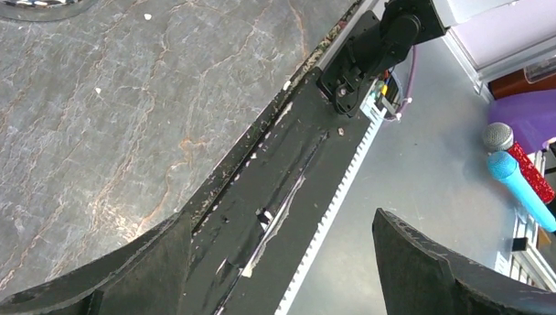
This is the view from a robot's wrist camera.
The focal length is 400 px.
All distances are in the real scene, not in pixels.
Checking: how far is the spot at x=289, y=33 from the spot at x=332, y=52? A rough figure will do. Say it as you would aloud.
eight centimetres
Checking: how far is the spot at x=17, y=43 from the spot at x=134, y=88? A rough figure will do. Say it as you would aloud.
nine centimetres
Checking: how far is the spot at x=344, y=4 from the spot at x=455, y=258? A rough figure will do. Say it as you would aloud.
fifty-seven centimetres
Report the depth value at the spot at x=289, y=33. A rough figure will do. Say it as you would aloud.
fifty-one centimetres
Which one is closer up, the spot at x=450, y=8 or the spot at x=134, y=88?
the spot at x=134, y=88
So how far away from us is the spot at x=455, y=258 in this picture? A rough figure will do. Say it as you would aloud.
ten centimetres
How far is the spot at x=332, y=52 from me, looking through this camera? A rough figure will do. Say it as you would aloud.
fifty-six centimetres
